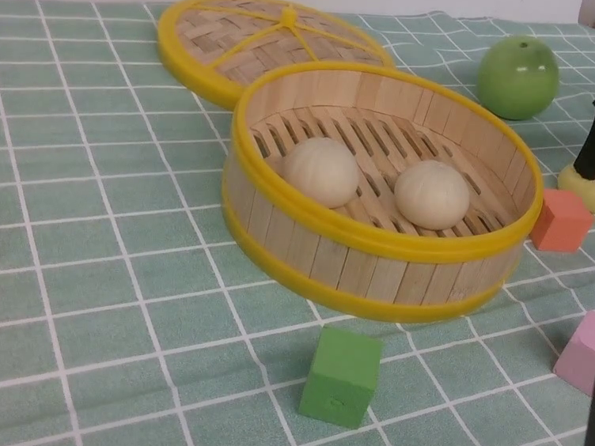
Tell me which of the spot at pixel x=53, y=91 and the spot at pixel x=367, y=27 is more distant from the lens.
The spot at pixel x=367, y=27.
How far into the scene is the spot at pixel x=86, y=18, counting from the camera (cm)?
About 67.4 cm.
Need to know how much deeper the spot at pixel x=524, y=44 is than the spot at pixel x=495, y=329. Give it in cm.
About 20.3 cm.
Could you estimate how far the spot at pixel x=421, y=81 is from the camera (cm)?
About 57.1 cm.
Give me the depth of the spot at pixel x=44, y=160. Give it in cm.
About 50.2 cm.
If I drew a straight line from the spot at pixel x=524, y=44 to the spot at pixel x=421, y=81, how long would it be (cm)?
About 15.4 cm.
